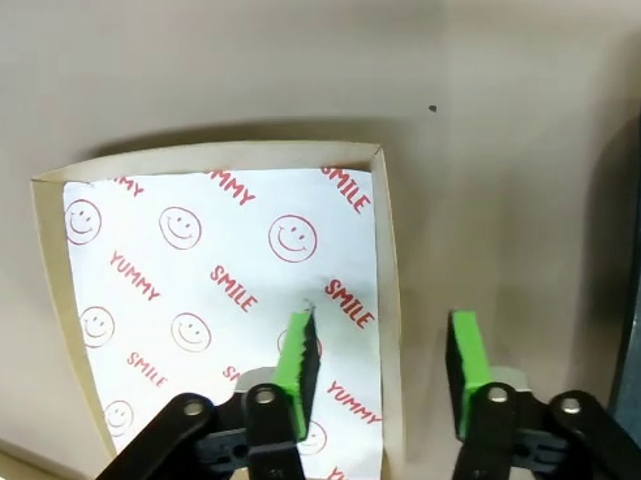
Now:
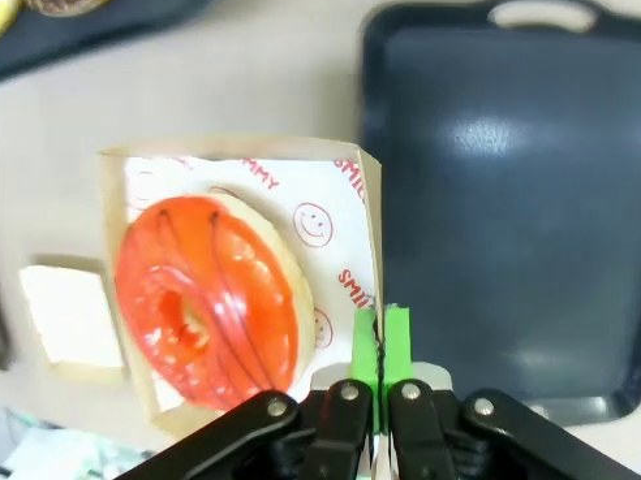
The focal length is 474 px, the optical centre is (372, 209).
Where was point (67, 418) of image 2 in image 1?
out of view
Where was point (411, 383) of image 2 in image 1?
on the gripper
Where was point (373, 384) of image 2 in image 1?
on the gripper
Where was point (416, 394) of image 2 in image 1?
on the gripper
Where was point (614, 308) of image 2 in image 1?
out of view
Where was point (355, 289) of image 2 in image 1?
moved
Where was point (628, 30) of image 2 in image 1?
out of view
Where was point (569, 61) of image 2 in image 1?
out of view
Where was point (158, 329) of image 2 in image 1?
out of view
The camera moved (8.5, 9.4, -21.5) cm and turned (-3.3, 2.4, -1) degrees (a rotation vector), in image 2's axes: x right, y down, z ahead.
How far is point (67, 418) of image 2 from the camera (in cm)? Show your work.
In image 1: out of view, so can't triangulate
Depth by eye ≈ 51.5 cm
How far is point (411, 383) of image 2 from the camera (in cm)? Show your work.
In image 1: it moves with the camera, so can't triangulate
Depth by eye ≈ 10.6 cm
